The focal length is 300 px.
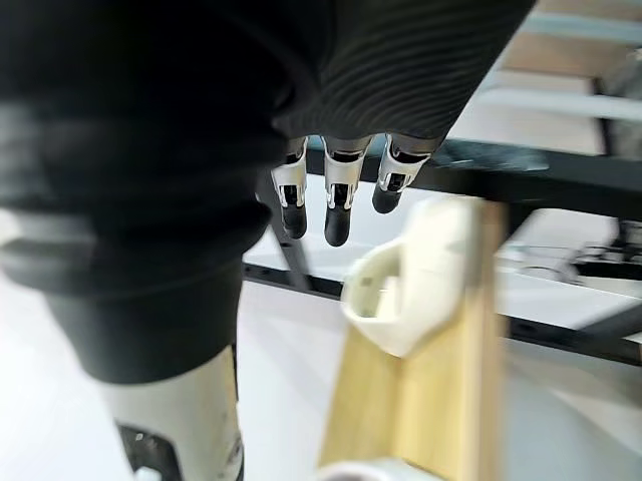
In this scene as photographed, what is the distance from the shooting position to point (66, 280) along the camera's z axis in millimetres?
43

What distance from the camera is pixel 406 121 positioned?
0.07 m

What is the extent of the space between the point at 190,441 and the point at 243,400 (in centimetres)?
39.1

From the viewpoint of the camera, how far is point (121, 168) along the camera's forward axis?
3.9cm

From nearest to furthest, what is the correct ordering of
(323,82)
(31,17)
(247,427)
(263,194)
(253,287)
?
(31,17) → (323,82) → (263,194) → (247,427) → (253,287)

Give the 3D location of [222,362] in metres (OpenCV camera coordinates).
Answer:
(-0.019, 0.023, 0.064)

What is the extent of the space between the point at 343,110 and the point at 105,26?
0.04 metres

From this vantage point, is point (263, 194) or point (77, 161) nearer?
point (77, 161)

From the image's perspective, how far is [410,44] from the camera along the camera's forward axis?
1.94 inches

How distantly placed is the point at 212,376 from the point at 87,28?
0.06 meters

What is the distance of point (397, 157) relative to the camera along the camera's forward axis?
13.0 centimetres

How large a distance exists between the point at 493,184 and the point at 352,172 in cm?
11.5

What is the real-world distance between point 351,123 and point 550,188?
0.18m

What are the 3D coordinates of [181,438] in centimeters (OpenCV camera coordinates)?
(-2.7, 3.8, 6.2)

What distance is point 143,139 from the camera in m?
0.04

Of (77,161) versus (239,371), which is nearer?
(77,161)

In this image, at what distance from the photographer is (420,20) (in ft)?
0.15

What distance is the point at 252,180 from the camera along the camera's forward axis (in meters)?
0.05

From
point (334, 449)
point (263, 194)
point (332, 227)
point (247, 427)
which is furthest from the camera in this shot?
point (247, 427)

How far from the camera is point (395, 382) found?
34.4 cm

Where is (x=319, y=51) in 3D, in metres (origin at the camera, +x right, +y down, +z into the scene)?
(0.001, -0.031, 0.046)

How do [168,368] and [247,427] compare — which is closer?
[168,368]
